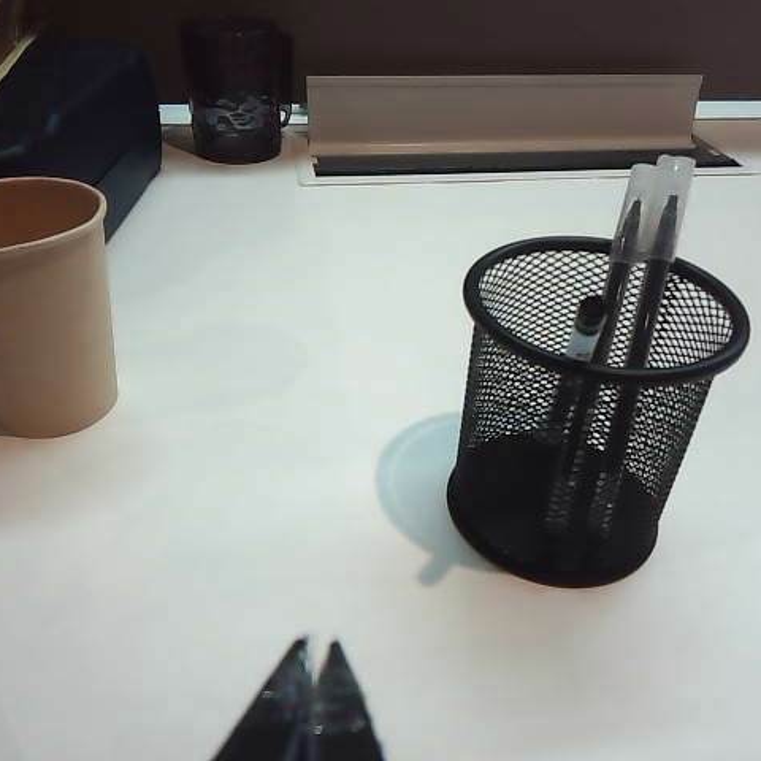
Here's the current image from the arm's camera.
Quick one: fingertip distance to the beige cup near (15, 302)?
22.9 centimeters
Exercise: find the lateral displacement from the fingertips to the pen container near (596, 416).
7.2 centimeters to the right
How far is it, along the gripper's heading, from the fingertips to the pen container near (596, 416)?
12.1 centimeters
